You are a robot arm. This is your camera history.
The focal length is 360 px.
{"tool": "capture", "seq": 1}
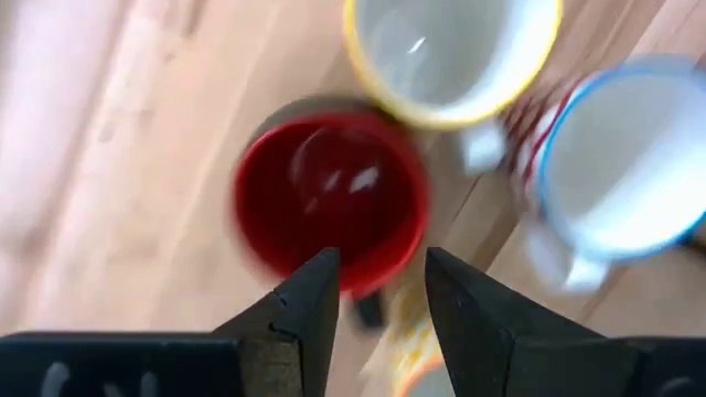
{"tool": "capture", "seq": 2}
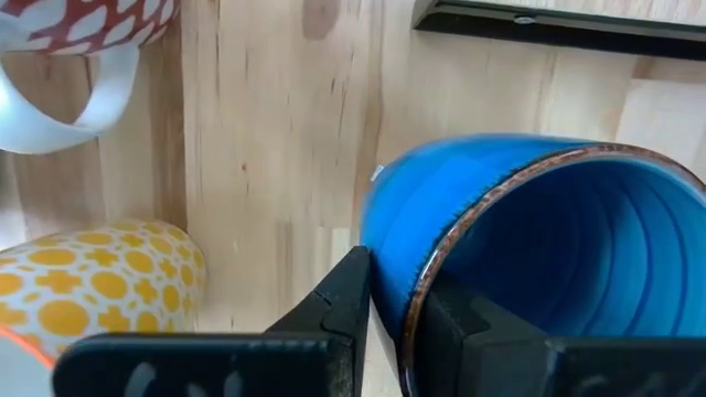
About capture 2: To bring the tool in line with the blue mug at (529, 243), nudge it right.
